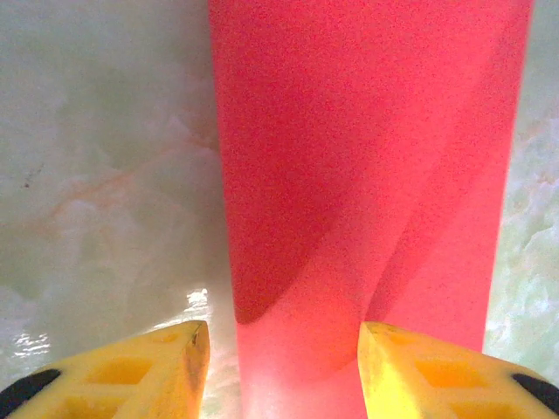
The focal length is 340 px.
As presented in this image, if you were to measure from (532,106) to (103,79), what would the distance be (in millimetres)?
179

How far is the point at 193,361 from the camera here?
0.265 ft

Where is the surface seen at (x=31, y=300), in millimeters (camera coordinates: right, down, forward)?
(-63, 23, 86)

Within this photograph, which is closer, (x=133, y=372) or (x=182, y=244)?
(x=133, y=372)

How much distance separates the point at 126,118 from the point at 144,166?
0.013 m

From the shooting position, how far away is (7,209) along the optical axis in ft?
0.260

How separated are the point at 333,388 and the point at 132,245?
0.248 ft

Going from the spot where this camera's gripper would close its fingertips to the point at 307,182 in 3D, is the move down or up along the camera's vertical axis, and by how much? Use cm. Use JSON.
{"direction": "up", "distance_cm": 3.6}

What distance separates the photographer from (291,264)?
91 millimetres

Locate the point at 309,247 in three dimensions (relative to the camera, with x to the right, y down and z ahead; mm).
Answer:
(8, 10, 90)

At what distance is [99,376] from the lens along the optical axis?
6.7 centimetres

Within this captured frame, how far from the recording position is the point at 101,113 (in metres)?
0.083

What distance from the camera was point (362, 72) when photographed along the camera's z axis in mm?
81

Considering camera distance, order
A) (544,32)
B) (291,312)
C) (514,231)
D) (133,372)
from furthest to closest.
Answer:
(514,231) > (544,32) > (291,312) > (133,372)

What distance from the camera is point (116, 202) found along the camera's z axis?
89mm

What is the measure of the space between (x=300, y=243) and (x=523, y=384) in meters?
0.053

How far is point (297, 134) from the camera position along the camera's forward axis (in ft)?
0.266

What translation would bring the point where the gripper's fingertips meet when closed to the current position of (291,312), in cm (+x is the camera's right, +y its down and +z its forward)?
(0.2, -0.1, 0.0)

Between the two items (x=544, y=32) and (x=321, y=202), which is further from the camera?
(x=544, y=32)

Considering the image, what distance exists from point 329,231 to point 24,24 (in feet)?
0.275

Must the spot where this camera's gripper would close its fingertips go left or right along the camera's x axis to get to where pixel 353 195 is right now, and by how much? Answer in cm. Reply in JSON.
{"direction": "right", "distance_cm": 1.8}

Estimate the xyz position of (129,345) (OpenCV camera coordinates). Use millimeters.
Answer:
(-33, 30, 75)

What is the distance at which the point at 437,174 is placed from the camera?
0.319 ft

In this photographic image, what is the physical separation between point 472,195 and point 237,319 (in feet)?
0.275

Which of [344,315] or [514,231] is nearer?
[344,315]

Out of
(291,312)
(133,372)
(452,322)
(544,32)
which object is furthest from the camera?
(544,32)

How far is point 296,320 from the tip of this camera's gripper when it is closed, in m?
0.004
